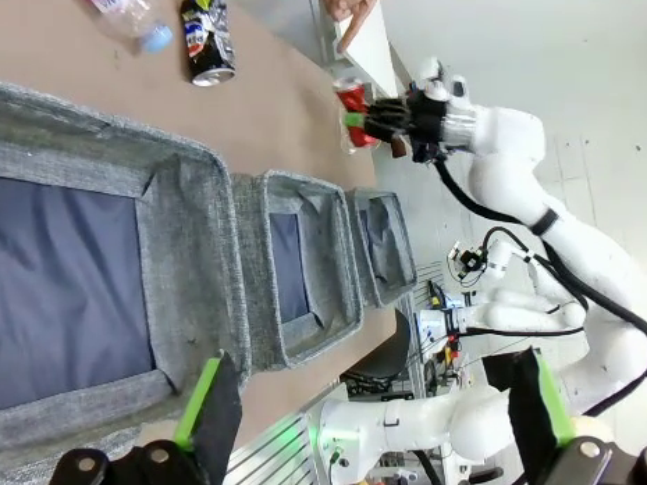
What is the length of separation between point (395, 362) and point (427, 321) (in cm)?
43.4

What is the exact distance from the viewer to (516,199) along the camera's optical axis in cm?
76.0

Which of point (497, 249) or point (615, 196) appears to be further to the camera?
point (615, 196)

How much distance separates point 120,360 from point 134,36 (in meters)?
0.307

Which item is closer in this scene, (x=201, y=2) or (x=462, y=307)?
(x=201, y=2)

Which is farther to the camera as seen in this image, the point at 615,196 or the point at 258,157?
the point at 615,196

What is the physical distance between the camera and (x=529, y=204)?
0.752m

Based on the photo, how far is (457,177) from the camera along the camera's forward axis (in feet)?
12.346

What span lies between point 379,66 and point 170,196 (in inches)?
50.34

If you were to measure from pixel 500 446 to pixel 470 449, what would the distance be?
58mm

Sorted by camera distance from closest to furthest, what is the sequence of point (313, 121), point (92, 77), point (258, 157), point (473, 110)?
1. point (92, 77)
2. point (258, 157)
3. point (473, 110)
4. point (313, 121)

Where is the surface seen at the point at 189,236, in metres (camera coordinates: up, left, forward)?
(0.005, 0.126, 0.465)

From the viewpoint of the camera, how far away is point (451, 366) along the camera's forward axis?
8.213 feet

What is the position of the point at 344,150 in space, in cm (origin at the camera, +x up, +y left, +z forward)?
(19.5, -4.4, 105.5)

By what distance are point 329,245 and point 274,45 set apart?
350 millimetres

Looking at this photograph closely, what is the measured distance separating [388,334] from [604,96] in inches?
125.37

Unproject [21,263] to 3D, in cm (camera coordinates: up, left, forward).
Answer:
(-1.6, 21.9, 32.0)

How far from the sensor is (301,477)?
3.137 feet

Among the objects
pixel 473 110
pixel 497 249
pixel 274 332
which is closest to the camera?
pixel 274 332

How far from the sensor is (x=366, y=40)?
1.482m

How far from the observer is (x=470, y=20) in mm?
2924

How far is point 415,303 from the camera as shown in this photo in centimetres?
218.7

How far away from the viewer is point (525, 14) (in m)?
2.829
